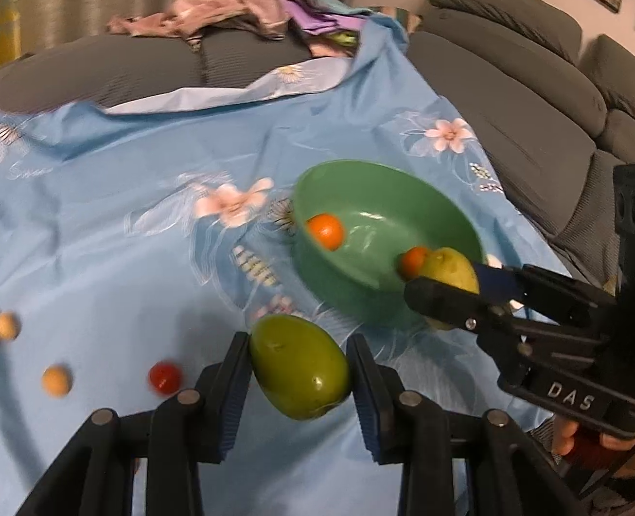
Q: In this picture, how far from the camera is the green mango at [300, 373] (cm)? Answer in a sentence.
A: From the viewpoint of this photo, the green mango at [300, 373] is 9.2 centimetres away.
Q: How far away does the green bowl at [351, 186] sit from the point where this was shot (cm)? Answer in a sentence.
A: The z-distance from the camera to the green bowl at [351, 186] is 35.9 centimetres.
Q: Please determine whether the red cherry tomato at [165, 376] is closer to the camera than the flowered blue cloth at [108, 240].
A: yes
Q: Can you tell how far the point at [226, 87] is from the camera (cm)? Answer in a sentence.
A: The distance from the camera to the point at [226, 87] is 52.7 centimetres.
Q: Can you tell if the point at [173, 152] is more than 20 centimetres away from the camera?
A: yes
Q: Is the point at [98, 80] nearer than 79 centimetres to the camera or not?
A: yes
